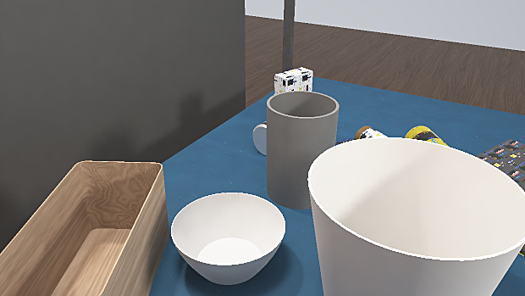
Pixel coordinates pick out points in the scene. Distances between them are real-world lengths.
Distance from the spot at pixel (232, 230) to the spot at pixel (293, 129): 190 mm
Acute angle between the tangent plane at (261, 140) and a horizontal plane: 90 degrees
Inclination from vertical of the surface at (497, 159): 90 degrees
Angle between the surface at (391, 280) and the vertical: 10 degrees
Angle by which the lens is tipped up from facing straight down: 62 degrees
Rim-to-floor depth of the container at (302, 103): 177 mm
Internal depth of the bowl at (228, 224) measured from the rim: 65 mm
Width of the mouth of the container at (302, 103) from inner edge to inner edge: 115 mm
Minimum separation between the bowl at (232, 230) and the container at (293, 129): 79 mm
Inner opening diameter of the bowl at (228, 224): 161 mm
